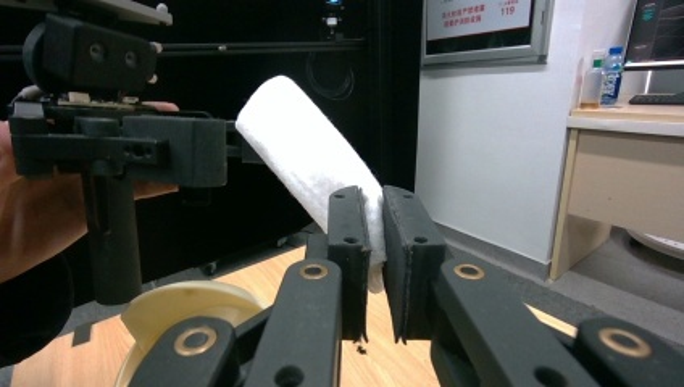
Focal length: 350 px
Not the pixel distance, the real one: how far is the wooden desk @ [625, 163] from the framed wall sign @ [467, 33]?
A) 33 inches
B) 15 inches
A) 33 inches

